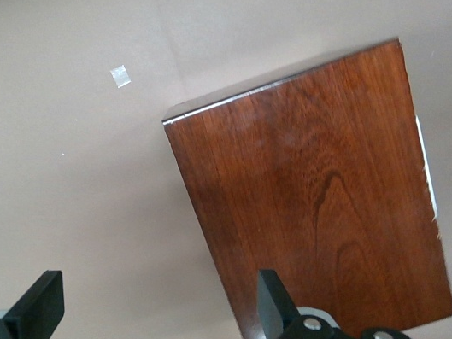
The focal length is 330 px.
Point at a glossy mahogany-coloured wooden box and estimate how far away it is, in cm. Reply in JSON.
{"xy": [302, 166], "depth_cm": 35.9}
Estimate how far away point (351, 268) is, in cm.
38.4
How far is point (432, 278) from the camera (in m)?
0.388
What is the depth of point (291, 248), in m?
0.378
